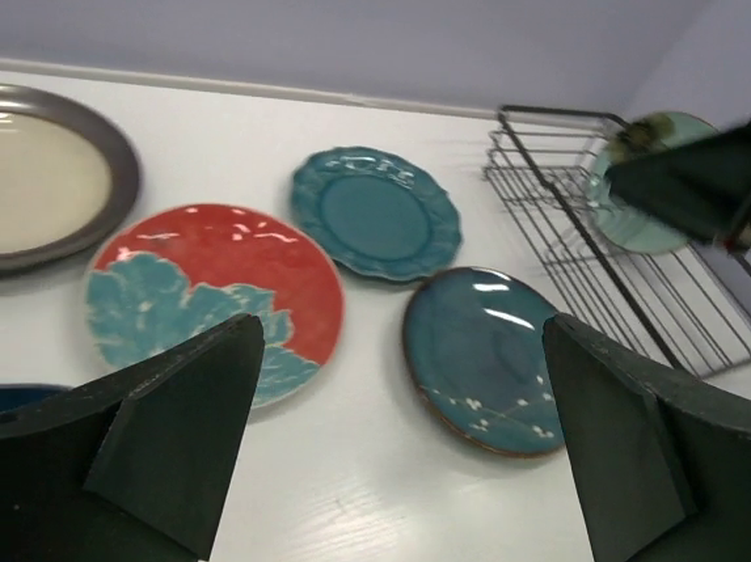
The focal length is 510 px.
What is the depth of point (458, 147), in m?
0.756
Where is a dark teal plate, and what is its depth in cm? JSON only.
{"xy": [473, 321], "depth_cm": 55.0}
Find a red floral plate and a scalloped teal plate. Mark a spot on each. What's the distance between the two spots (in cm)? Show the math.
Red floral plate: pixel (181, 271), depth ≈ 45.6 cm
Scalloped teal plate: pixel (376, 212), depth ≈ 60.0 cm
Gap across the image ≈ 17.5 cm
Depth gap = 60.0 − 45.6 = 14.4 cm
Straight-line distance = √(gap across the image² + depth gap²) = √(17.5² + 14.4²) = 22.7 cm
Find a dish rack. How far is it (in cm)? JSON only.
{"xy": [695, 308], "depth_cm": 73.0}
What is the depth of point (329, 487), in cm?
40.1
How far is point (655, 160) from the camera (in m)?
0.300
